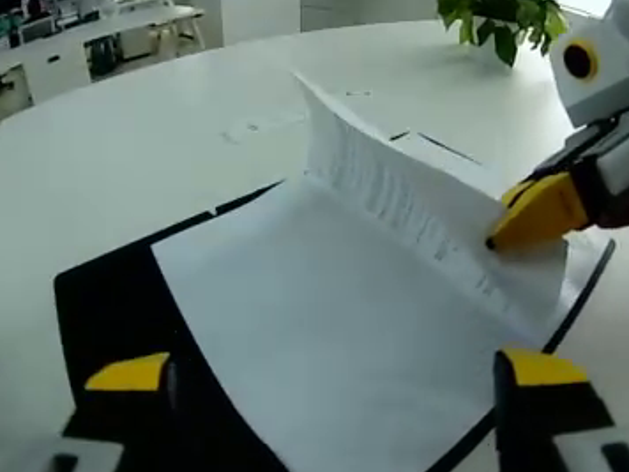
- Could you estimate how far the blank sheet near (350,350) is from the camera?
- 0.250 m.
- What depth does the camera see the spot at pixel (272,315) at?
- 0.278 m.
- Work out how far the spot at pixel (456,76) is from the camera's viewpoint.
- 0.715 m.
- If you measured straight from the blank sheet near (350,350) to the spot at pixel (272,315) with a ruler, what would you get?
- 0.065 m.
